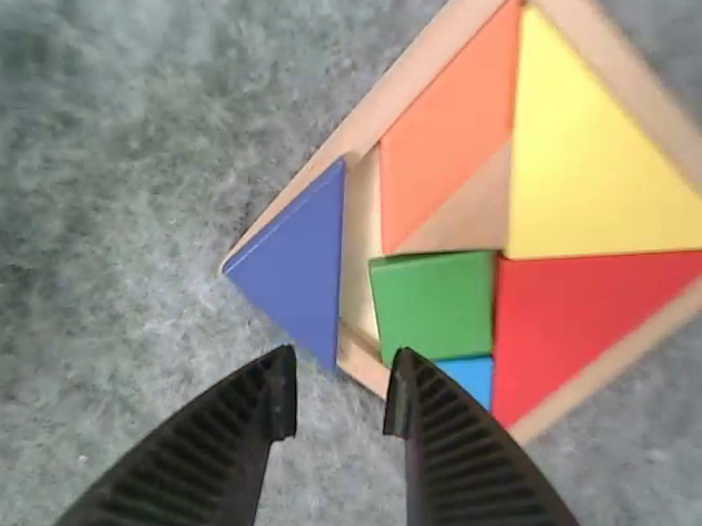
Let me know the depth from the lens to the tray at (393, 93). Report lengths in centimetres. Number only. 15.9
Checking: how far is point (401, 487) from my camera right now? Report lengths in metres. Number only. 0.222
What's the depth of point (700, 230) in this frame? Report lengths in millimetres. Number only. 176
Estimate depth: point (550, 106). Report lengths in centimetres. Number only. 16.1
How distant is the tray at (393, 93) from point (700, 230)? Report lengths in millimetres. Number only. 98
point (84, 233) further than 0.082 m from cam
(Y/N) Y
